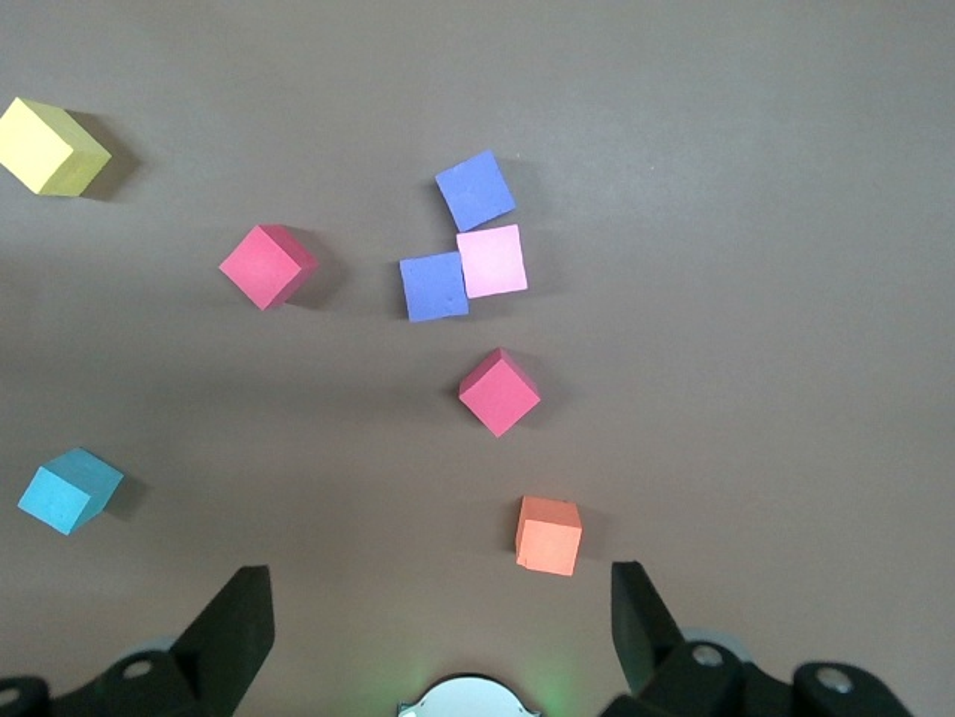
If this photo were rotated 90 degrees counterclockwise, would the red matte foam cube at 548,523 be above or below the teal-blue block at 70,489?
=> above
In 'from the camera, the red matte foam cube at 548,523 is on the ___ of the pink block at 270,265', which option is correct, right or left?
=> right
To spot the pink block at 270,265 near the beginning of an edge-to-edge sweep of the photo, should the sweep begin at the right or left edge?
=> left
